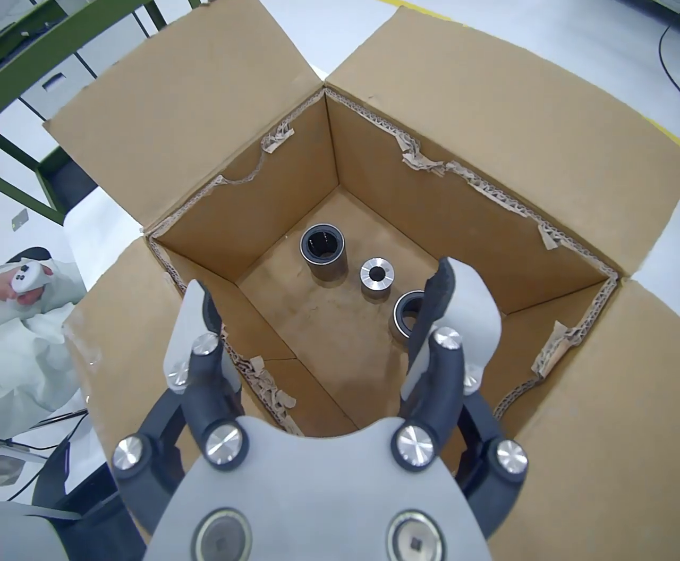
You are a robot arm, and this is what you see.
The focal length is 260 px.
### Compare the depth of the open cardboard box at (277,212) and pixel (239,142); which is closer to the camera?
pixel (239,142)

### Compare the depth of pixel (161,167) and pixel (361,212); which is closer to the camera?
pixel (161,167)

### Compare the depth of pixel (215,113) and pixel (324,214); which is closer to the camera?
pixel (215,113)

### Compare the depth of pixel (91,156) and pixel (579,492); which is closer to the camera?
pixel (579,492)

